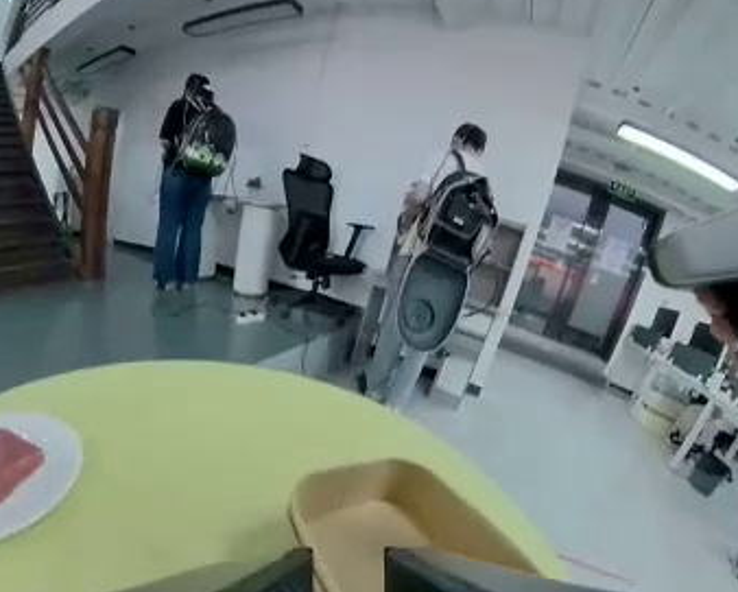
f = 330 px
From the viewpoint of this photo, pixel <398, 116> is 252 centimetres away.
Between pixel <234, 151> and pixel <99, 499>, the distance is 340 centimetres.
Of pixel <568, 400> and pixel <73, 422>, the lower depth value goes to pixel <73, 422>.
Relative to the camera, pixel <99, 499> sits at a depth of 16 centimetres.
